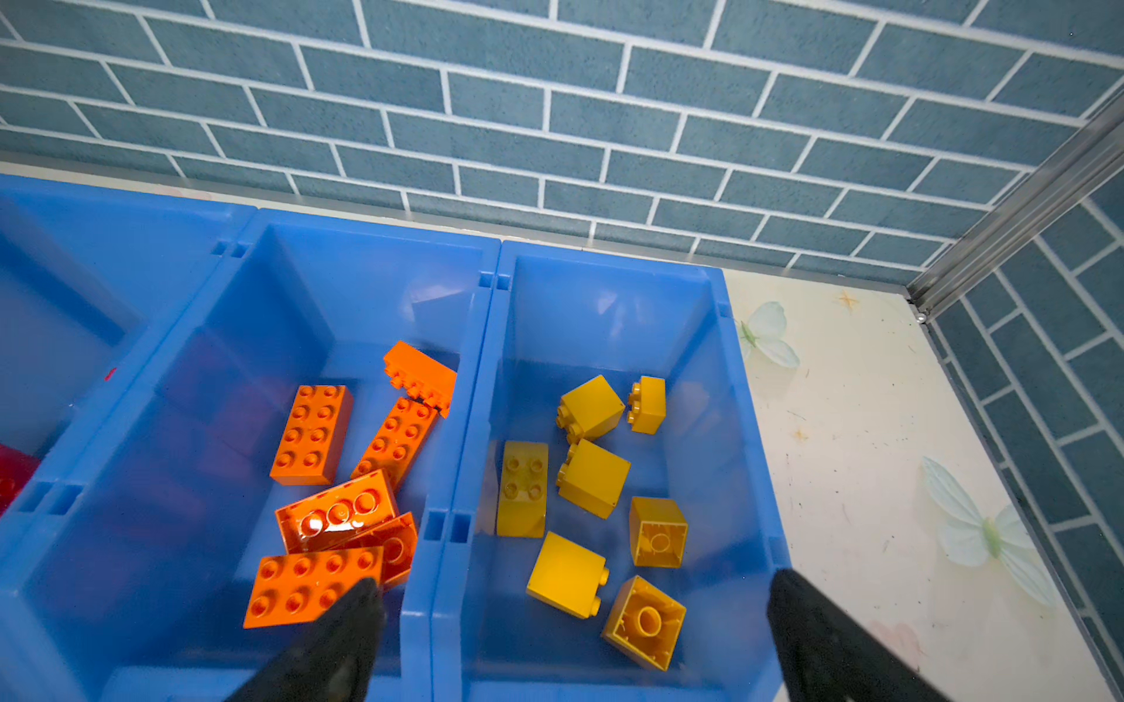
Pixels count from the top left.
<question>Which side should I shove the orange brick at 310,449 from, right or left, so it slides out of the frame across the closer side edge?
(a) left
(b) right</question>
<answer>(b)</answer>
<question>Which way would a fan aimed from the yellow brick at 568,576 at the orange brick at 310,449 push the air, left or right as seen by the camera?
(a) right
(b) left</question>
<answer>(b)</answer>
